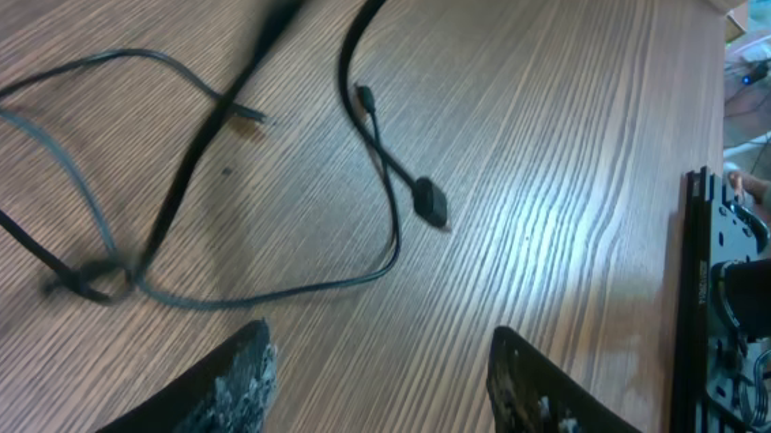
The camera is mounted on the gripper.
> On which side, left or right, of the fingers is the plug @ column 429, row 196?
right
> For this image, determine the depth of the plug @ column 429, row 196. (Unit: centimetres)
31.3
